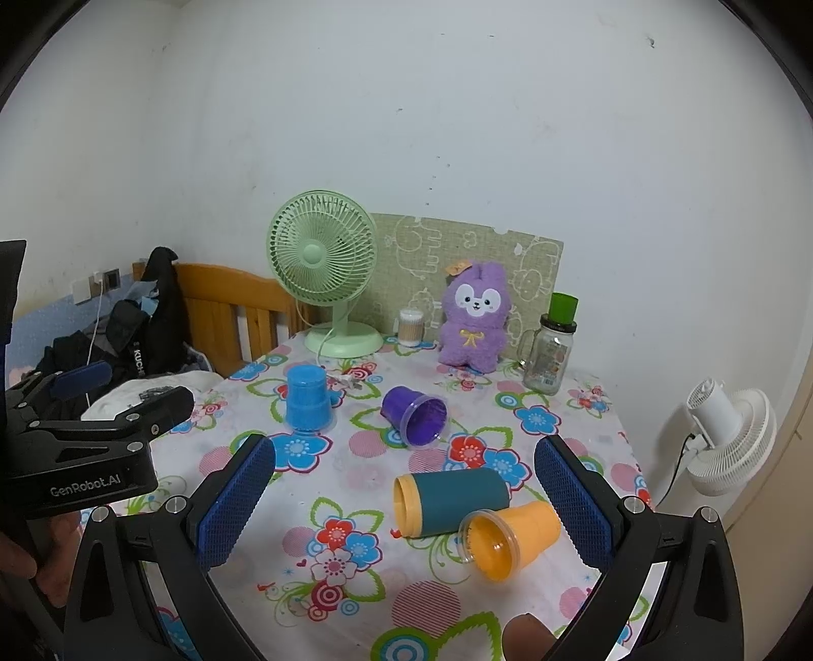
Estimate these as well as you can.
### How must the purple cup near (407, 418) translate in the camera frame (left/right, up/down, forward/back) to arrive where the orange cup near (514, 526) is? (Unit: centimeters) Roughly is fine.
right 9, down 6, back 16

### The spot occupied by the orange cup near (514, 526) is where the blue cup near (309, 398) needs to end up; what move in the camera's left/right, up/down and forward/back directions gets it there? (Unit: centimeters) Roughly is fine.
right 21, down 8, back 17

